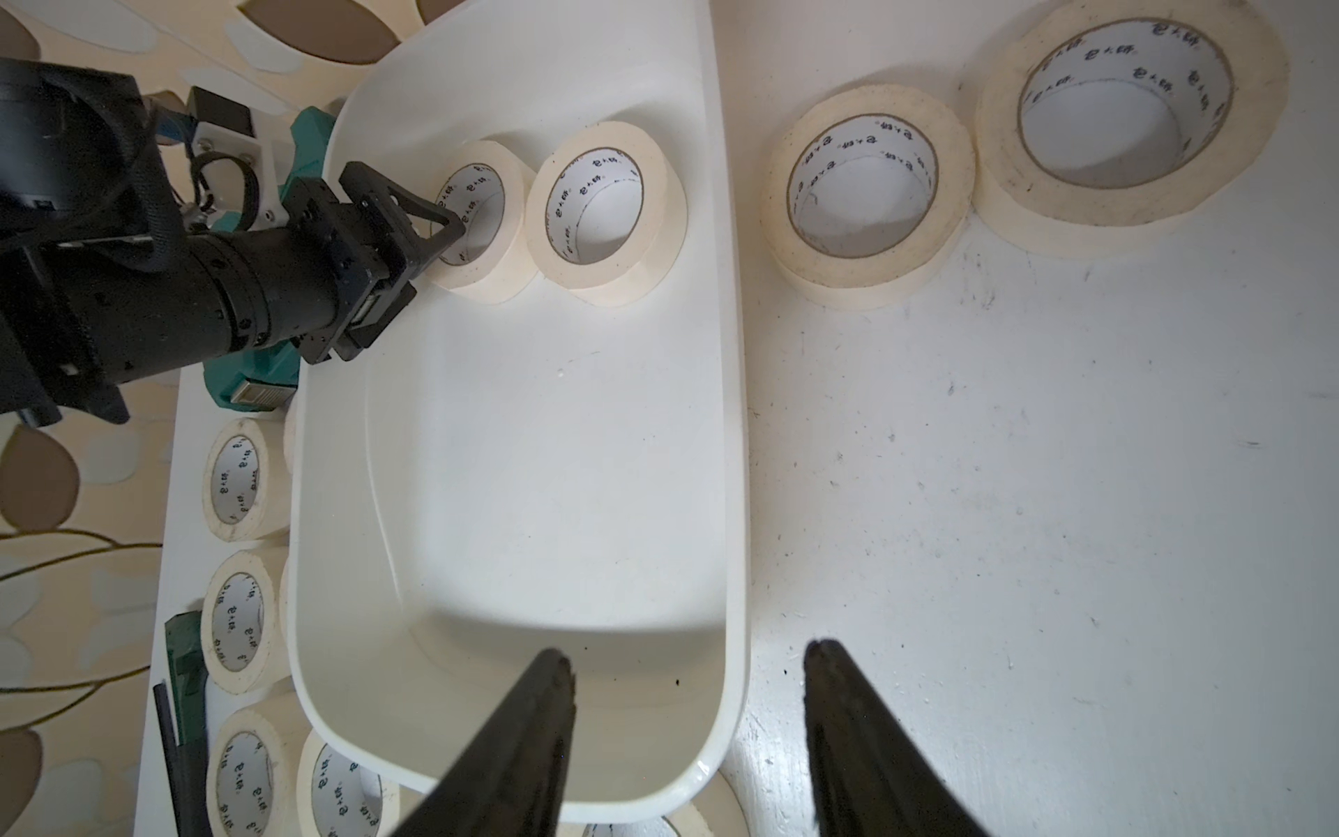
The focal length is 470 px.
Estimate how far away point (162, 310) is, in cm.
22.0
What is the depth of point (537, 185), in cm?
35.1
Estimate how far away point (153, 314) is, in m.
0.22
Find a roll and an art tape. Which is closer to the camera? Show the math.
Roll: pixel (607, 207), depth ≈ 36.7 cm
Art tape: pixel (248, 483), depth ≈ 47.0 cm
Depths: 36.7 < 47.0
Answer: roll
